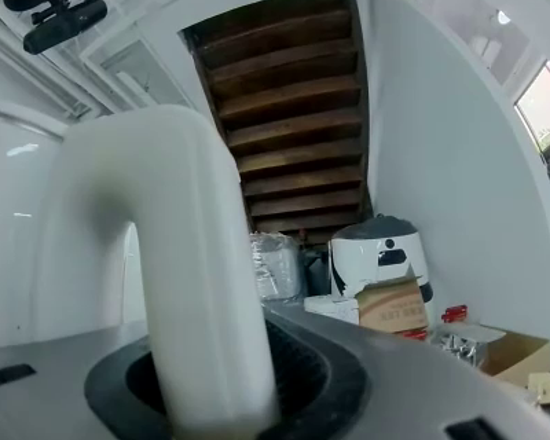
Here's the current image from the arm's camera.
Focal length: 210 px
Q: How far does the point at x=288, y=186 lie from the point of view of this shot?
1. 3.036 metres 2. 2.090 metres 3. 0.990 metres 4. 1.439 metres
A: 2
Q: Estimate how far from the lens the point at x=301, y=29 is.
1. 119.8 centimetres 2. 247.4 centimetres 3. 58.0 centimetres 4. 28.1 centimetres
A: 1
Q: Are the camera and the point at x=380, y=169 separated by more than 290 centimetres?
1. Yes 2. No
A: 2
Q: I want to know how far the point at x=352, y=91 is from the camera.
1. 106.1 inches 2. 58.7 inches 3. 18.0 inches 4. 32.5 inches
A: 2
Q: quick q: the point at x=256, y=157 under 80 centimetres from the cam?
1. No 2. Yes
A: 1
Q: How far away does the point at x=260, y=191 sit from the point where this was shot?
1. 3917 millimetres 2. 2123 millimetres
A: 2
